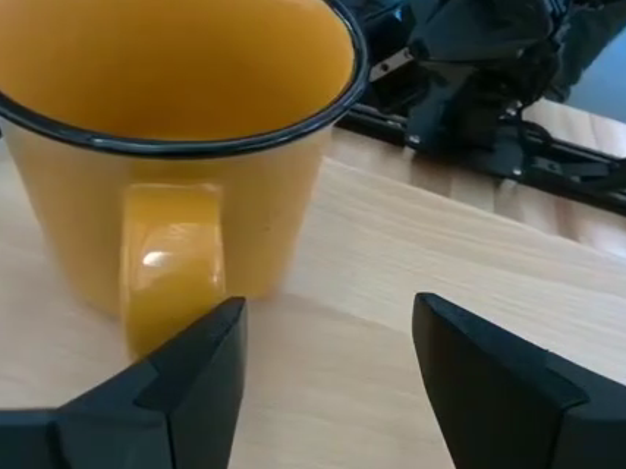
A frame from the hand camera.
farther object (the spot at column 66, row 214 | the spot at column 304, row 427): The spot at column 304, row 427
farther object (the spot at column 84, row 422 | the spot at column 562, row 235): The spot at column 562, row 235
farther object (the spot at column 553, row 198 | the spot at column 295, row 393): The spot at column 553, row 198
